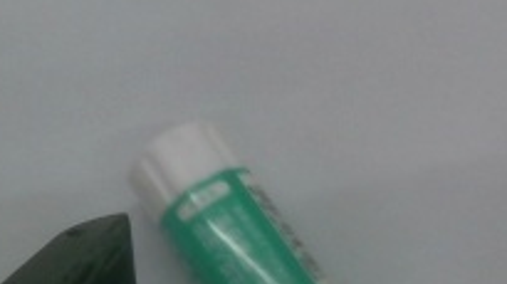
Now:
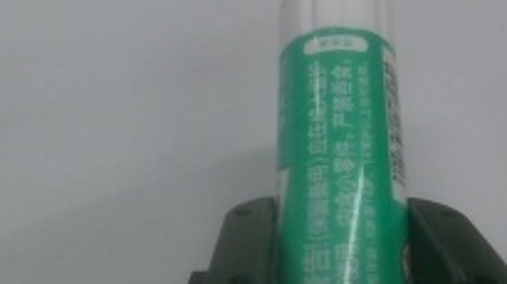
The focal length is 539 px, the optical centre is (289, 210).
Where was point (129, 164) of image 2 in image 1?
[94, 164]
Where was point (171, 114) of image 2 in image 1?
[149, 117]
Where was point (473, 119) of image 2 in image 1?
[480, 159]
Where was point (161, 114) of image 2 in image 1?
[138, 115]
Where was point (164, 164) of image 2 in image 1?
[131, 169]
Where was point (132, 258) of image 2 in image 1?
hidden
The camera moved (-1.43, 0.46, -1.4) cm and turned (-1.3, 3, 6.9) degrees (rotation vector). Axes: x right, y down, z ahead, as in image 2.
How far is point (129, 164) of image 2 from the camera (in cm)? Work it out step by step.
Match in image 1: (94, 164)
Lens distortion: small
With the camera's turn undone = (94, 164) rotated by (1.3, -3, -6.9) degrees = (56, 177)
Shift in x = 56 - 129 = -73 px
Pixels from centre = 56 - 289 = -233 px
Depth = (focal length * move right - pixels from centre * move ahead) / shift = (539 * (-1.43) - (-233) * (-1.4)) / (-73) = (-770.77 - 326.2) / (-73) = -1096.97 / (-73) = 15.0 cm
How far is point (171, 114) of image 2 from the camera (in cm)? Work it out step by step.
Match in image 1: (149, 117)
Lens distortion: small
With the camera's turn undone = (149, 117) rotated by (1.3, -3, -6.9) degrees = (107, 122)
Shift in x = 107 - 171 = -64 px
Pixels from centre = 107 - 289 = -182 px
Depth = (focal length * move right - pixels from centre * move ahead) / shift = (539 * (-1.43) - (-182) * (-1.4)) / (-64) = (-770.77 - 254.8) / (-64) = -1025.57 / (-64) = 16.0 cm
